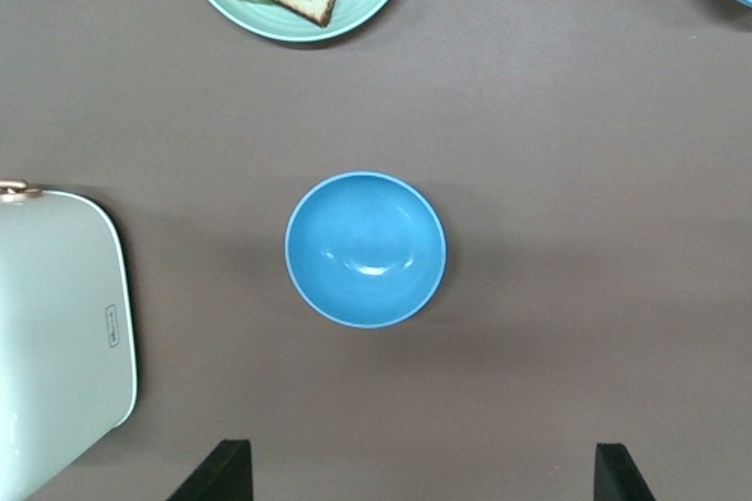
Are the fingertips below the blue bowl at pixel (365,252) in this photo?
Yes.
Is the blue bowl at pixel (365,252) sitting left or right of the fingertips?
My answer: left.
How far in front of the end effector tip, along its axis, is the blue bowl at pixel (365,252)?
Roughly 0.374 meters.
